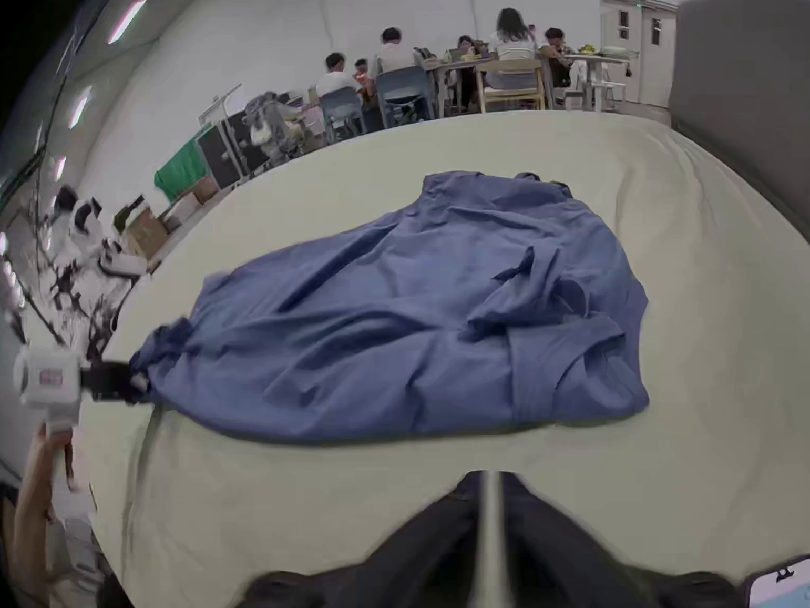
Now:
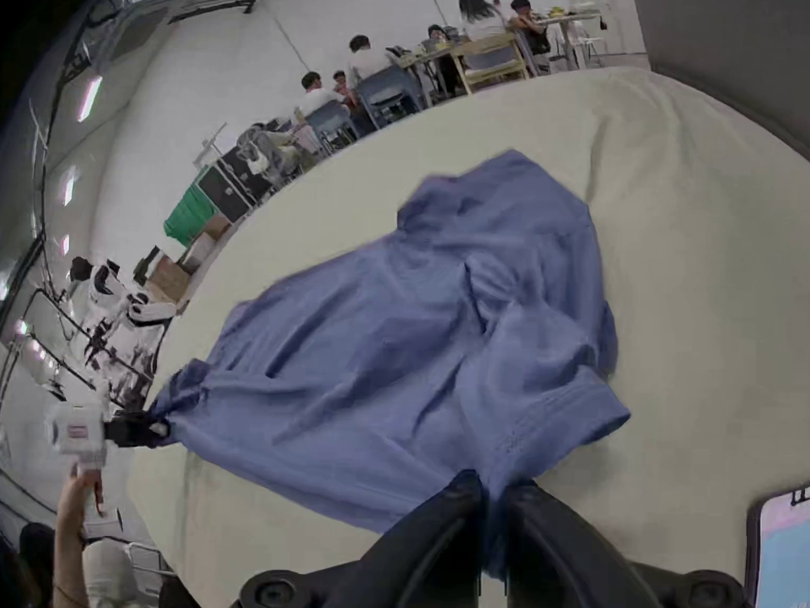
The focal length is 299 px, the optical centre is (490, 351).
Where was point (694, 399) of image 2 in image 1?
[701, 480]
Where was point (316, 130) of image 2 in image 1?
[325, 113]
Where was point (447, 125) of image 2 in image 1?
[463, 137]
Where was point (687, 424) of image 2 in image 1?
[693, 504]
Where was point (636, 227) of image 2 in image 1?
[657, 291]
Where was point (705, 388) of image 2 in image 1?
[712, 469]
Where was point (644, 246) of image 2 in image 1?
[664, 313]
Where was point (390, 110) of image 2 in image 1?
[401, 110]
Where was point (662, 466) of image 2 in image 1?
[667, 544]
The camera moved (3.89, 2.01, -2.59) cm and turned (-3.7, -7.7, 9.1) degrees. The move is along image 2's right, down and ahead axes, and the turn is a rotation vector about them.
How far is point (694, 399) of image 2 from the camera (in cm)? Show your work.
In image 1: (701, 480)
Lens distortion: too large to triangulate
Depth ≈ 16.5 cm
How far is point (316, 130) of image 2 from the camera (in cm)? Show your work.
In image 1: (325, 113)
Lens distortion: too large to triangulate
Depth ≈ 234.3 cm
